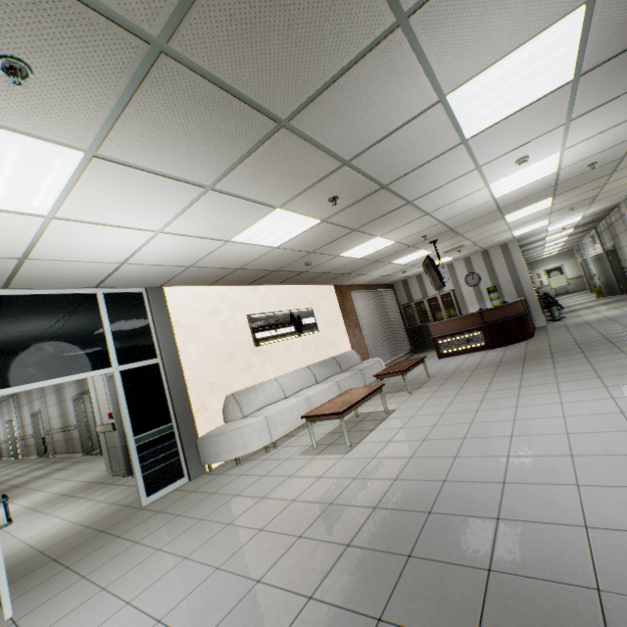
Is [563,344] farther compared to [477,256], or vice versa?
[477,256]

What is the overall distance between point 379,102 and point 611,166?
20.6ft

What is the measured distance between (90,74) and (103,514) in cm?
551

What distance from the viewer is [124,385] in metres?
4.78

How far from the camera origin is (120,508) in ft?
15.3

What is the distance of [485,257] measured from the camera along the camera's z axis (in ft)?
40.1

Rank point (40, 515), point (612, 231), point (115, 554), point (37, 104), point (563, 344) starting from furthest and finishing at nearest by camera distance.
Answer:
point (612, 231)
point (563, 344)
point (40, 515)
point (115, 554)
point (37, 104)

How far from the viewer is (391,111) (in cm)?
268

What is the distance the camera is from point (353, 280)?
1057 cm

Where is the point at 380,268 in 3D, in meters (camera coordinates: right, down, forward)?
(2.11, -1.40, 9.84)

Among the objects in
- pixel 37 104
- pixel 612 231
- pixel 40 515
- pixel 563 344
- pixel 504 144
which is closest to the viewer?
pixel 37 104

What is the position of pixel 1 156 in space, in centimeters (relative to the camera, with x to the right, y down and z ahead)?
(-204, -103, 205)

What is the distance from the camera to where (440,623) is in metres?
1.62

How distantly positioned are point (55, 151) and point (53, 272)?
2.37 meters

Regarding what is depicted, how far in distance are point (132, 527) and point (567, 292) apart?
30.9 metres

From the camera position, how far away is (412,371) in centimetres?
939

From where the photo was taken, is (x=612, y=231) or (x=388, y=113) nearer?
(x=388, y=113)

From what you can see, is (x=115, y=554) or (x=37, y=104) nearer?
(x=37, y=104)

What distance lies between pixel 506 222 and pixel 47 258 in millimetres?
9626

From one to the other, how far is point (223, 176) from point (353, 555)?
3331 mm

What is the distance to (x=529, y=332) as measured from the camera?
9.42 metres

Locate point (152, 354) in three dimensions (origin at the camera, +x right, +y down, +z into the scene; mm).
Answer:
(-2689, 678, 5230)

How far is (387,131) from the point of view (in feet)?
9.66
